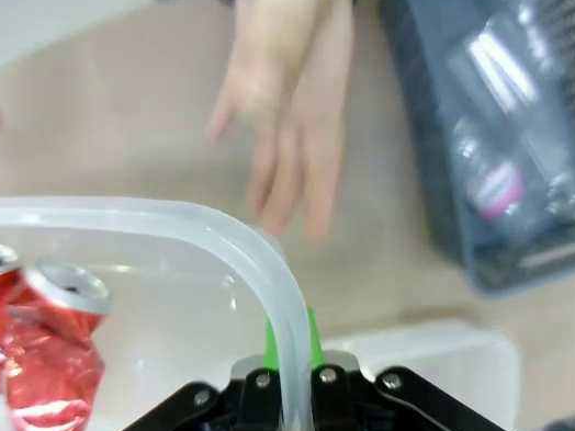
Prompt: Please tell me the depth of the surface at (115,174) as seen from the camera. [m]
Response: 0.407

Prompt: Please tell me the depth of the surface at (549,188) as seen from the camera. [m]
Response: 0.381

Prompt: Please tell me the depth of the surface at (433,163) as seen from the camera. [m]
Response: 0.338

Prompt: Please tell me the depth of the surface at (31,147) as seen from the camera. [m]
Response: 0.409

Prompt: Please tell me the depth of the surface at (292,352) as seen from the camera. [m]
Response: 0.113

